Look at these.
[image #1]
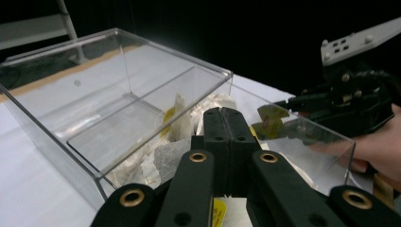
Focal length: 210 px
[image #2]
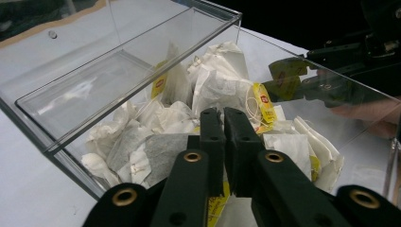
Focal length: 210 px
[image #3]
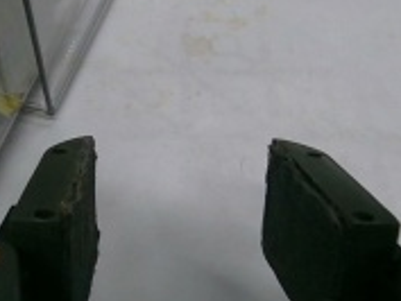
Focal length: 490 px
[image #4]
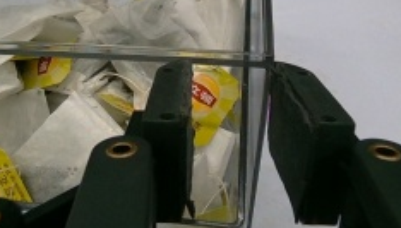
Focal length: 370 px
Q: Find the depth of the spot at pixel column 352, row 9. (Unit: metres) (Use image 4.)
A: 0.310
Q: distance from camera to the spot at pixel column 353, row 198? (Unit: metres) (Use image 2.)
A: 0.056
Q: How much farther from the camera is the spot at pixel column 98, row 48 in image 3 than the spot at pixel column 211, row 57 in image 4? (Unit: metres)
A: 0.075
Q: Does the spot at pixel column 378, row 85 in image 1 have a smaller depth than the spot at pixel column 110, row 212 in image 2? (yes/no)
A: no
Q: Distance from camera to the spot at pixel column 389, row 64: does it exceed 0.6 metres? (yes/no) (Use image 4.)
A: no
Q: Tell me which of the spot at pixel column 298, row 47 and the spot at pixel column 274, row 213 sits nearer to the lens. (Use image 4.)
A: spot at pixel column 274, row 213
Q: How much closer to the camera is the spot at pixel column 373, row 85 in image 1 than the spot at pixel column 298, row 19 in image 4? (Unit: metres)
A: 0.076
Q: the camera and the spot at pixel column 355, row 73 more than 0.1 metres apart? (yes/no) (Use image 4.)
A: yes
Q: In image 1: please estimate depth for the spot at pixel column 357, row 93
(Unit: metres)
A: 0.234
